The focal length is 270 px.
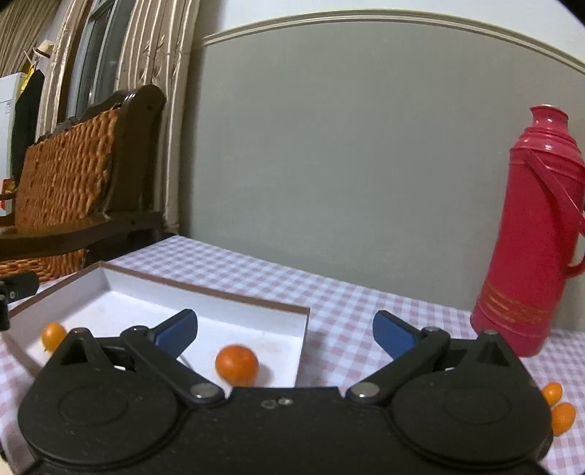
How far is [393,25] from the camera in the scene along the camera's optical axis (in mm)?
374

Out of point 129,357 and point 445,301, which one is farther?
point 445,301

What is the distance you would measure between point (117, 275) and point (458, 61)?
0.696 m

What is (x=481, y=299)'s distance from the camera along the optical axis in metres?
0.351

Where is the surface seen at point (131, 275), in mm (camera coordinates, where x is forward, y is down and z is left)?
(350, 43, 227)

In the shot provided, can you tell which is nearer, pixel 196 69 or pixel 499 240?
pixel 499 240

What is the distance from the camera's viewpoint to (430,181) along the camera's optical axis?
0.431 m

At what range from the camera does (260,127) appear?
56.2 centimetres

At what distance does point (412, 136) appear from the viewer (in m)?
0.426

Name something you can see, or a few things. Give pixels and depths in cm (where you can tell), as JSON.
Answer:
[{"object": "wicker-backed wooden chair", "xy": [65, 182], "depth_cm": 64.6}, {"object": "white tray", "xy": [109, 292], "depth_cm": 35.6}, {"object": "upright red thermos", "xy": [530, 237]}]

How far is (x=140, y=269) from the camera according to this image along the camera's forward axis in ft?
1.505

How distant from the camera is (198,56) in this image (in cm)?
59.4

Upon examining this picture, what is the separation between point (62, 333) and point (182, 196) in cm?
55.8

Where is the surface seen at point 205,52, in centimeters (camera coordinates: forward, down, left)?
(58.1, -52.9, 22.1)

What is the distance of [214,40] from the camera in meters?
0.558

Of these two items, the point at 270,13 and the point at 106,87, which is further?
the point at 106,87

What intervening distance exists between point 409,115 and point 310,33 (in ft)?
0.931

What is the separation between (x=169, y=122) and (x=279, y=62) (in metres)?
0.318
